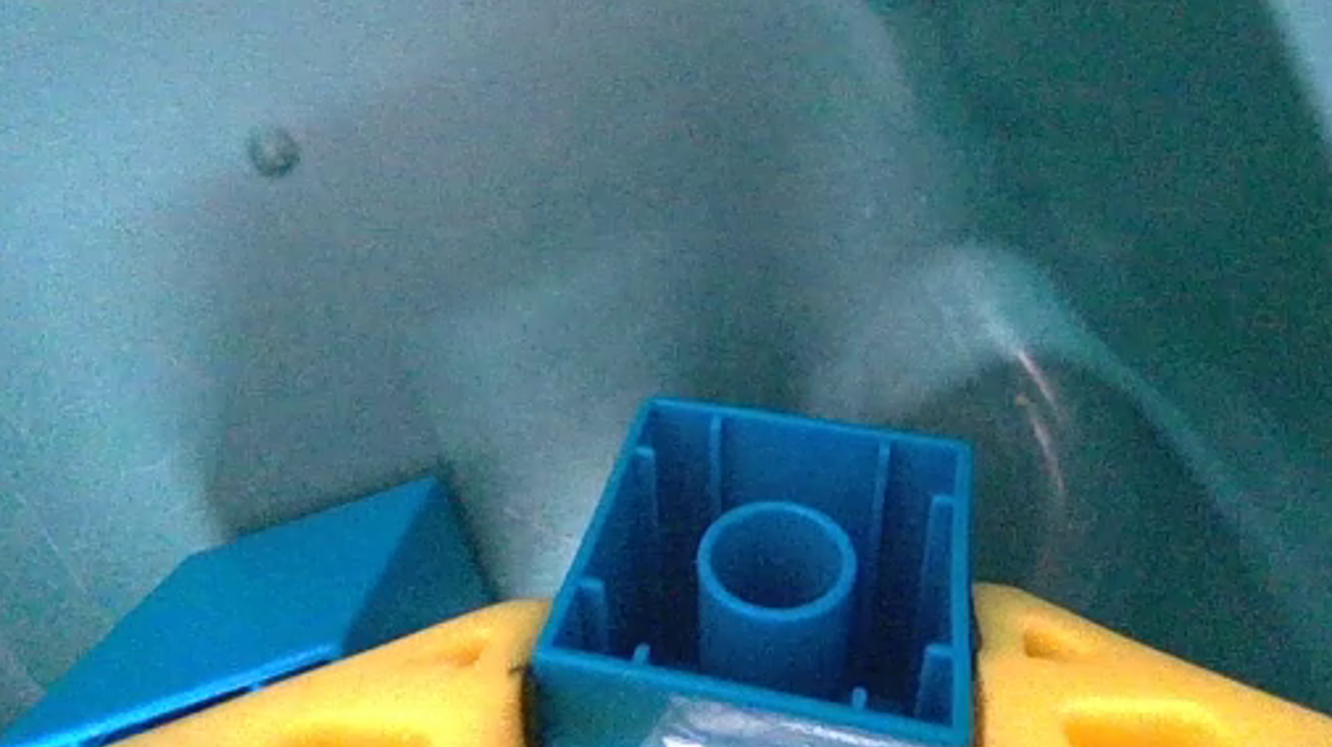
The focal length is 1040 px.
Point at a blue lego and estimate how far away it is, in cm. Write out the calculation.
Position in the image: (756, 656)
Edge pixels: (540, 640), (972, 640)
Apparent size = 972 - 540 = 432 px
Real size ~ 3.3 cm
Depth = focal length * real size / apparent size = 1040 * 3.3 / 432 = 7.9 cm
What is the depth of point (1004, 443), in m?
0.129
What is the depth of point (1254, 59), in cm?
6.5
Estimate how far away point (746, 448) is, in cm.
9.7
